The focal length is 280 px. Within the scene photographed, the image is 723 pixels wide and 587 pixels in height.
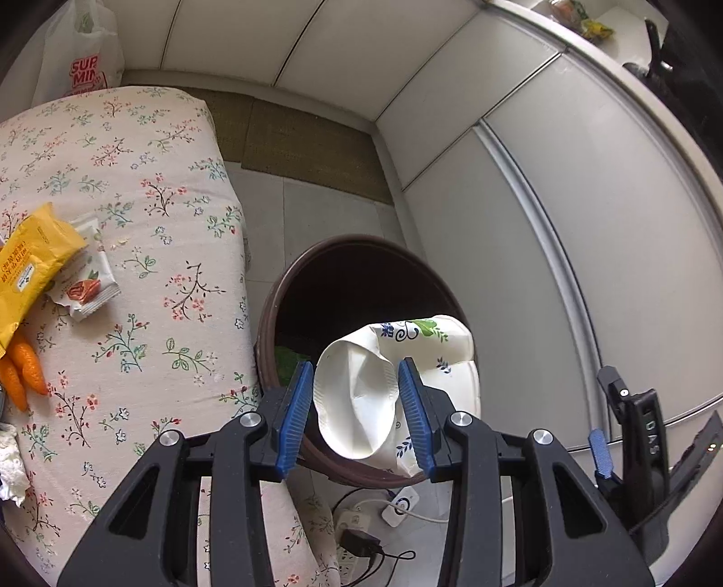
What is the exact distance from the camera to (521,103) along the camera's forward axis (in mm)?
424

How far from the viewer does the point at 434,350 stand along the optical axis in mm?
138

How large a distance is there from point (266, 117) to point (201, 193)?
2.273 ft

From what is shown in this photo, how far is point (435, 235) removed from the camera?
2.165 ft

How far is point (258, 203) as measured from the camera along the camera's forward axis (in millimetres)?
600

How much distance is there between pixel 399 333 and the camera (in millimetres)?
133

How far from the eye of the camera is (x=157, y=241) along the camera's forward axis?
0.671 feet

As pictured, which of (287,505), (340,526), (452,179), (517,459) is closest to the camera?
(517,459)

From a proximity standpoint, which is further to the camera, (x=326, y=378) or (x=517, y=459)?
(x=326, y=378)

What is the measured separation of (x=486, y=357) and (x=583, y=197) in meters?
0.370

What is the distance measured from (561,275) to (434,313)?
0.867 feet

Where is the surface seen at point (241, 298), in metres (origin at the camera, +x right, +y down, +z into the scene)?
(-0.104, 0.000, 0.238)

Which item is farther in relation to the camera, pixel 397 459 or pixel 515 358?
pixel 515 358

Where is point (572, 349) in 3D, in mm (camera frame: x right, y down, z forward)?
(366, 86, 363)

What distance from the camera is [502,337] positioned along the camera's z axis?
19.30 inches

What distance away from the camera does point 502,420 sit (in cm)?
46.2

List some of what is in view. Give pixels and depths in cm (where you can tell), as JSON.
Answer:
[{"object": "white plastic bag", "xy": [86, 48]}, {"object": "white snack wrapper", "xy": [87, 279]}, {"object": "yellow packet", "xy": [31, 267]}, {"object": "folded white paper plate", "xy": [357, 397], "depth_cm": 11.6}, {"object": "brown round bin", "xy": [347, 274], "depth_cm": 33.6}, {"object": "floral-covered table", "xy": [149, 189], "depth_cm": 21.2}]

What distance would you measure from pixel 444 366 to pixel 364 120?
1.054 metres
